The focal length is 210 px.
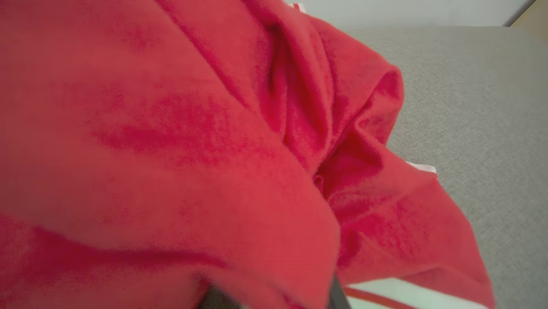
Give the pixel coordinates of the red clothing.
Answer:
(171, 150)

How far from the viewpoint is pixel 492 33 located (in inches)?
10.99

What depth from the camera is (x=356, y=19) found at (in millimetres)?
382

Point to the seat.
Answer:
(479, 107)
